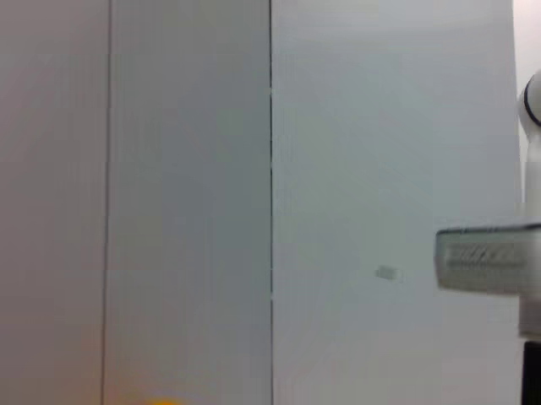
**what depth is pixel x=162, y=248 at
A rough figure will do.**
Roughly 0.65 metres.

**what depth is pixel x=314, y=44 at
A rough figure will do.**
Roughly 0.91 metres.

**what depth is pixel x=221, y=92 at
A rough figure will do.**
Roughly 0.80 metres.

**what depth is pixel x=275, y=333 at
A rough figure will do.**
Roughly 0.91 metres.

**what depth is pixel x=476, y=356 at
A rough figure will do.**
Roughly 0.79 metres.

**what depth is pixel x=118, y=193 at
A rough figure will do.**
Roughly 0.58 metres.

